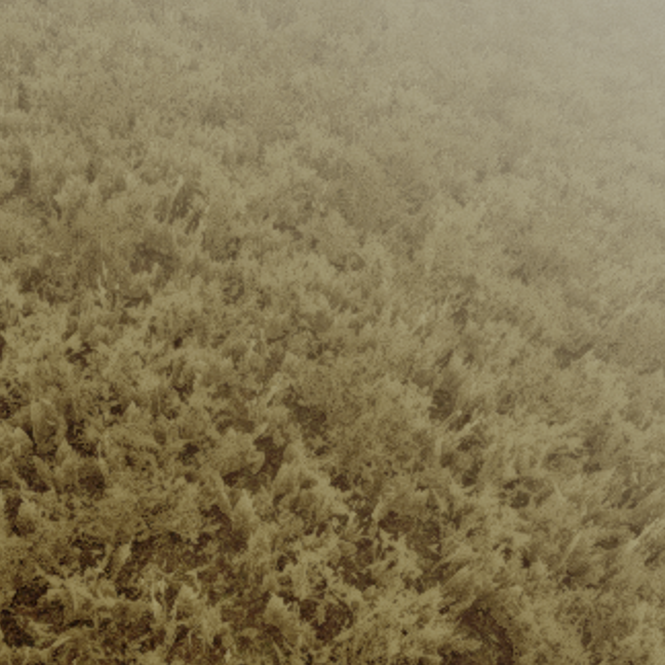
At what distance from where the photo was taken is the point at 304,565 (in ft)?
11.9

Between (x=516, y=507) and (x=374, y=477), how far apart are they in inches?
48.6

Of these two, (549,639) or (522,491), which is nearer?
(549,639)

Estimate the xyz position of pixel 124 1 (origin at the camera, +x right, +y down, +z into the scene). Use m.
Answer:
(-2.48, -3.76, 8.30)

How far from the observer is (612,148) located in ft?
32.7

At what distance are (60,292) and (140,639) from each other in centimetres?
293

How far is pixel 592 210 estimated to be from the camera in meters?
8.27

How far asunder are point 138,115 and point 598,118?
629cm

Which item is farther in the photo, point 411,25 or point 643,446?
point 411,25

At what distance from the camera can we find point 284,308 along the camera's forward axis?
5.59m

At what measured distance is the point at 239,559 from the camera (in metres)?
3.93

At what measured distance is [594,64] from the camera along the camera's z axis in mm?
11952

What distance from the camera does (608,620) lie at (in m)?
4.11

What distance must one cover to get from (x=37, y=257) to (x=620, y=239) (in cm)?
574

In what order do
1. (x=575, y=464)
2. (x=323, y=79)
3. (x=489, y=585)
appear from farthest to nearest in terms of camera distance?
(x=323, y=79)
(x=575, y=464)
(x=489, y=585)

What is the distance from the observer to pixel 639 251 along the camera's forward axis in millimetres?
7380

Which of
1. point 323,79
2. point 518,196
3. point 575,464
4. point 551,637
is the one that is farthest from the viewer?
point 323,79

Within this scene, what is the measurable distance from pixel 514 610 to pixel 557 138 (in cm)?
749

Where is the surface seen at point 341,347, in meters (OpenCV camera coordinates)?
(0.06, 0.17, 5.65)

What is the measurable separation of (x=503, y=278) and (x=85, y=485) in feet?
14.4

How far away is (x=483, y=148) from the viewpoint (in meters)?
8.02

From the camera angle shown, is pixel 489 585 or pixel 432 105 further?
pixel 432 105

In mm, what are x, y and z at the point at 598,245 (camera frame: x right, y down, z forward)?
(2850, -852, 7753)
